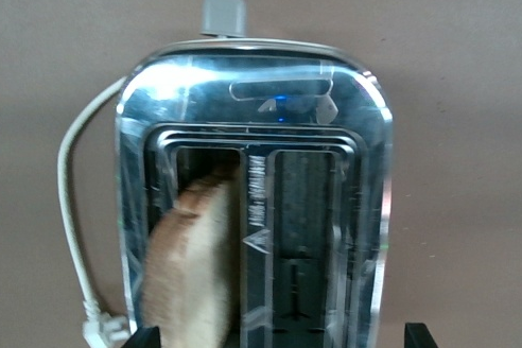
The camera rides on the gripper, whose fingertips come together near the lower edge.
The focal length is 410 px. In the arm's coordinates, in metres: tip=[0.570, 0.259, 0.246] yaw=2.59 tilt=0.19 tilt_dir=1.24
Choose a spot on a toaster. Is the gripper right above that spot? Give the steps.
Toaster: at (254, 228)
Where the gripper would land: (287, 241)
Error right in the picture ~ -0.018 m
Error up in the picture ~ 0.015 m
Picture right, in the arm's axes = (cos(yaw), sin(yaw)) = (cos(2.59), sin(2.59)) = (-0.852, 0.524)
Picture up, in the arm's axes = (-sin(yaw), cos(yaw)) = (-0.524, -0.852)
Move = error right * picture right + error up * picture up = -0.018 * (-0.852, 0.524) + 0.015 * (-0.524, -0.852) = (0.007, -0.022) m
Goal = tip + move = (0.570, 0.259) + (0.007, -0.022) = (0.577, 0.237) m
Distance to move = sqrt(0.007**2 + (-0.022)**2) = 0.023 m
Lined up (within 0.02 m)? 0.023 >= 0.02, so no
